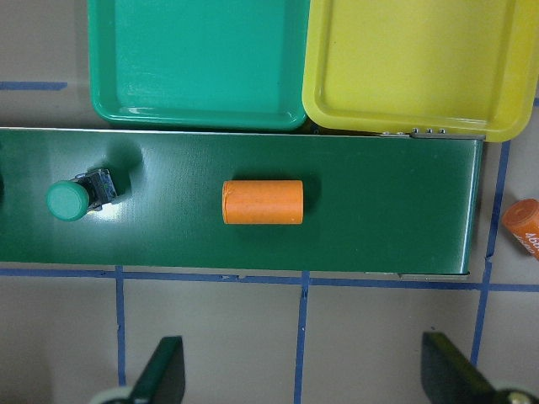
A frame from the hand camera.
Q: Sweeping a vertical line from the image's left edge toward its right, would it reach the plain orange cylinder at column 251, row 202 before the marked orange cylinder at column 520, row 218?
A: Yes.
Q: Turn the picture a quarter turn counterclockwise: would the green cap at column 68, row 199 be above or below the marked orange cylinder at column 520, row 218?
A: Below.
Q: Suppose the green cap at column 68, row 199 gets bumped rightward in the photo. Does that move it toward the centre?
A: Yes.
